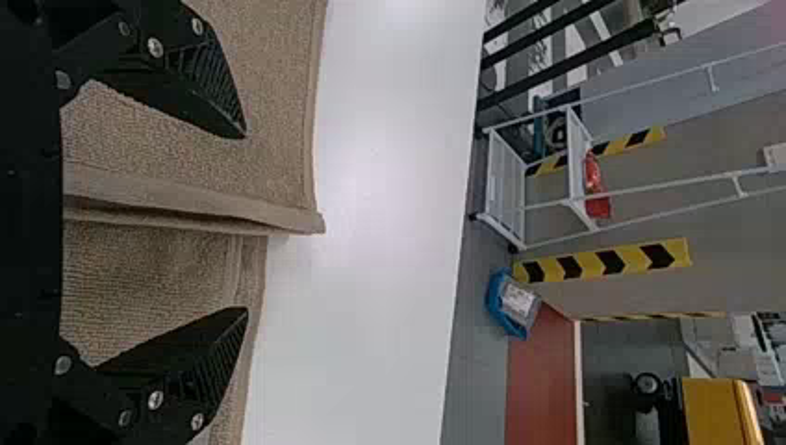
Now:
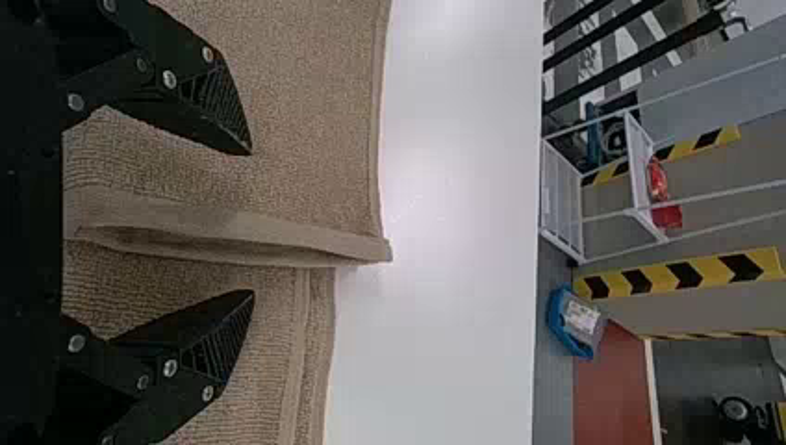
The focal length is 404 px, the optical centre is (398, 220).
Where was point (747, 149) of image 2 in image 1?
[670, 149]
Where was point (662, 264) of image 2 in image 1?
[592, 251]
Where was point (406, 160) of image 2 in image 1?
[343, 140]
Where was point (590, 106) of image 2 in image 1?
[537, 99]
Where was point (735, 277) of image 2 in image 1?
[651, 264]
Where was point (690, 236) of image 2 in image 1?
[617, 226]
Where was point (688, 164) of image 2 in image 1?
[620, 159]
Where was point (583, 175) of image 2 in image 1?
[527, 165]
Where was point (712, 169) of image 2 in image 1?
[640, 166]
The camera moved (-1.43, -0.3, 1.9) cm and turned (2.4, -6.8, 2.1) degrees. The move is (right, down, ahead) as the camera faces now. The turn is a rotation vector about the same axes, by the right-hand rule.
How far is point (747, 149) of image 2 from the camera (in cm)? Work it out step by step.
In image 1: (670, 149)
Lens distortion: small
Without the rotation = (670, 149) rotated by (-2.4, 6.8, -2.1) degrees = (741, 149)
Shift in x = 741 - 747 = -6 px, too small to triangulate
Depth by eye ≈ 172.5 cm
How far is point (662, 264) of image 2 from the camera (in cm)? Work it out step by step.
In image 1: (592, 251)
Lens distortion: small
Without the rotation = (592, 251) rotated by (-2.4, 6.8, -2.1) degrees = (657, 262)
Shift in x = 657 - 662 = -5 px, too small to triangulate
Depth by eye ≈ 175.8 cm
